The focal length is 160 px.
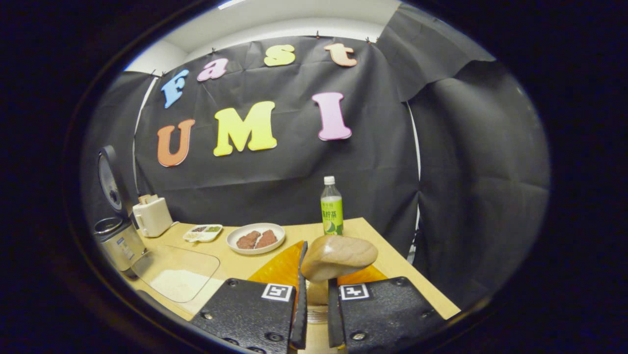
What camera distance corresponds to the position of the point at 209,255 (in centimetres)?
34.0

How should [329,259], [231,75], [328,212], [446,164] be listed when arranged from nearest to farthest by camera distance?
[329,259], [328,212], [446,164], [231,75]

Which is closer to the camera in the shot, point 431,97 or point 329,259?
point 329,259

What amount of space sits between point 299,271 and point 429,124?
81.4 cm

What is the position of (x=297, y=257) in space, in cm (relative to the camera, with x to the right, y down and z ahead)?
(-1.3, 6.7, 10.7)

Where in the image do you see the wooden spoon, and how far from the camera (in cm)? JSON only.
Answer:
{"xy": [338, 257], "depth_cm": 6.3}

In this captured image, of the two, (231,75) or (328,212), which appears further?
(231,75)

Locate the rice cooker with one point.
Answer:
(117,242)

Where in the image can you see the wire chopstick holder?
[317, 314]

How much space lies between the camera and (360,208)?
757 millimetres

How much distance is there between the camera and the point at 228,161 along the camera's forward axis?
0.718 metres

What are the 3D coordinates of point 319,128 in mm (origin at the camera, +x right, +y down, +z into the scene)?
(27, -281, 731)

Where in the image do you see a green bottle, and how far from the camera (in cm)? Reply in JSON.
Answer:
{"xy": [332, 206], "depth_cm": 41.5}

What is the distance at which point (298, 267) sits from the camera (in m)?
0.091

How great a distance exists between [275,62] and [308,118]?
19.88 inches

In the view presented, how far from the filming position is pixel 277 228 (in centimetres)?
50.9

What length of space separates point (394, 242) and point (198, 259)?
954 mm

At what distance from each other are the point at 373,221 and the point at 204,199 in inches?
35.70

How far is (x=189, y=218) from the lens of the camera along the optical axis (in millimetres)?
669

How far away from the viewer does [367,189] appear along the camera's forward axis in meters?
0.754

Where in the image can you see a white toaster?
[152, 215]

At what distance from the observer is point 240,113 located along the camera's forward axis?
0.713m

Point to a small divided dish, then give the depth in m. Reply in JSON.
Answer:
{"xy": [202, 232], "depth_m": 0.472}
